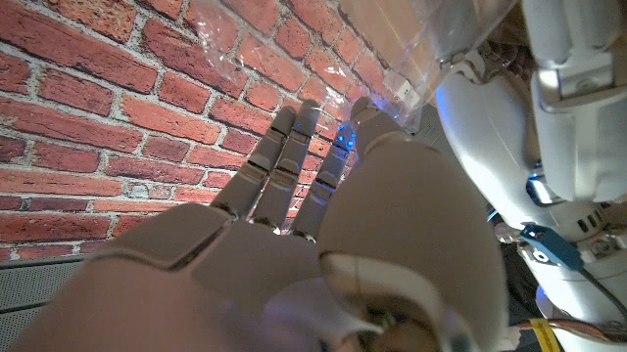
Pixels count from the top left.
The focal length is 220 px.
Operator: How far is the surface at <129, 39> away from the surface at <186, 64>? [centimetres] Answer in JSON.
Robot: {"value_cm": 8.2}
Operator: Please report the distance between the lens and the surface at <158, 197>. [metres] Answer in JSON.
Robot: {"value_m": 0.584}
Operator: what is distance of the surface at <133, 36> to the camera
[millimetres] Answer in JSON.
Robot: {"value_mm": 353}
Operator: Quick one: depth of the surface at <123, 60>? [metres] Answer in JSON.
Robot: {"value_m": 0.364}
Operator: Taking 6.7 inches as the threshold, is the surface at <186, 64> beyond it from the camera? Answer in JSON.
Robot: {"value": true}
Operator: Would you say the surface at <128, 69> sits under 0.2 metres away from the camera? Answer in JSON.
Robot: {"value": false}
